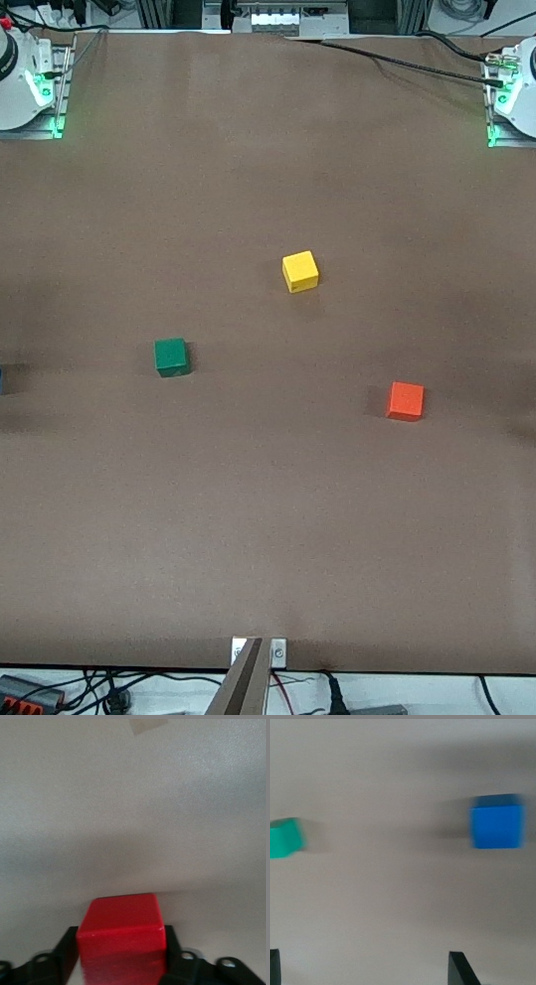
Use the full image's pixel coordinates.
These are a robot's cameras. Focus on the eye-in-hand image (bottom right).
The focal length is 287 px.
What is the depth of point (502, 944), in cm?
42.7
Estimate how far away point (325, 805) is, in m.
0.42
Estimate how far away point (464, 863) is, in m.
0.39
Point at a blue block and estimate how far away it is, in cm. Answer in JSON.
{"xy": [496, 821], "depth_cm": 30.7}
